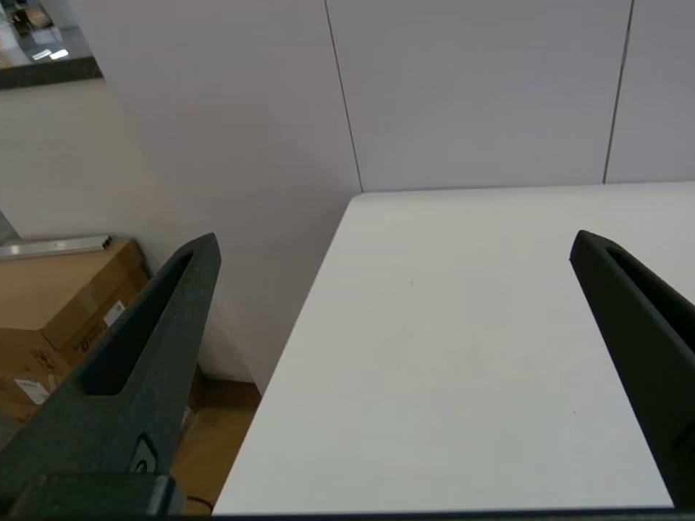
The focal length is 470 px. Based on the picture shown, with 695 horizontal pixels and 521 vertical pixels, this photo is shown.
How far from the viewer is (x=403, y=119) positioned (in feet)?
2.451

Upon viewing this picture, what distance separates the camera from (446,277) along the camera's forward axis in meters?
0.622

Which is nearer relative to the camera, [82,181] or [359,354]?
[359,354]

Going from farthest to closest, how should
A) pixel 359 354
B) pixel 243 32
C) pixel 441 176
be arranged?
pixel 441 176
pixel 243 32
pixel 359 354

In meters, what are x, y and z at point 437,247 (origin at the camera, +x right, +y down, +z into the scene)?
(0.132, -0.019, 0.680)

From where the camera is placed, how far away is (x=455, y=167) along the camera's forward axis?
779mm

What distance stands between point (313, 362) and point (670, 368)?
48.4cm

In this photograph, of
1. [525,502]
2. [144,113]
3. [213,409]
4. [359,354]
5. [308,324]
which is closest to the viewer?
[525,502]

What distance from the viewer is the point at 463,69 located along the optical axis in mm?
674

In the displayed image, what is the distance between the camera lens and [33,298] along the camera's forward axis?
1031 mm

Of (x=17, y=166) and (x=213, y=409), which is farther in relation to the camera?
(x=213, y=409)

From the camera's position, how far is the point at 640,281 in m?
0.099

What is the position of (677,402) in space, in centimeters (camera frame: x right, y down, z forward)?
(5.9, 2.5, 7.9)

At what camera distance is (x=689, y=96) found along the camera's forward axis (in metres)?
0.624

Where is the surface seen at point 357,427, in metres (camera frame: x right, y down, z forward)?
(0.011, 0.167, 0.464)

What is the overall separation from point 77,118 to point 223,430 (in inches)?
37.17

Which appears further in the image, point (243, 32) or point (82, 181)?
point (82, 181)

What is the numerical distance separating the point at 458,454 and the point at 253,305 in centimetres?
79.4

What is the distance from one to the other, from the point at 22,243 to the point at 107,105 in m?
0.548

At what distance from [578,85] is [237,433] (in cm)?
127.0

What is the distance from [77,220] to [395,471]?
42.75 inches

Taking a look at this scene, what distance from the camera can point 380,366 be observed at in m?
0.521

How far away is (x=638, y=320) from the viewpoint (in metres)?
0.092
